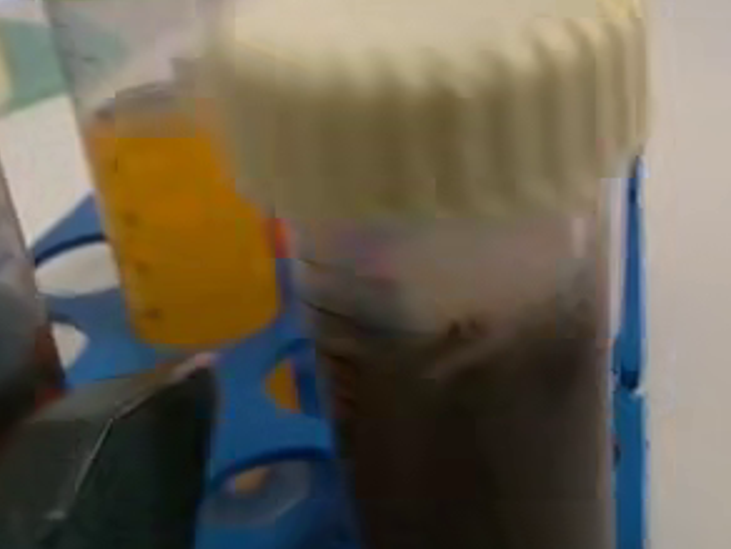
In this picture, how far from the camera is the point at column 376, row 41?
It's 7.6 centimeters away.
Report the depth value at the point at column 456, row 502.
It's about 9.0 centimeters away.
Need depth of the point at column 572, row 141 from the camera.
The depth is 7.6 centimeters.
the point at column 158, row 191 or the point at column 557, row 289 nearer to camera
The point at column 557, row 289, it seems.
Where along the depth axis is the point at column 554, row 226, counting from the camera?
Around 8.0 centimeters.
